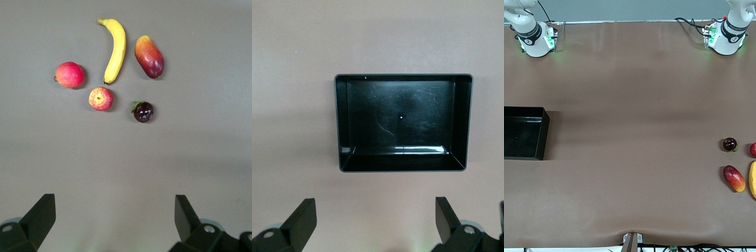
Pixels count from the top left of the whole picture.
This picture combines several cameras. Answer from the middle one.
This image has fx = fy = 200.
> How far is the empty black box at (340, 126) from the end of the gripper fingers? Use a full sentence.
From the end effector fingertips to the empty black box at (340, 126) it is 37.1 cm.
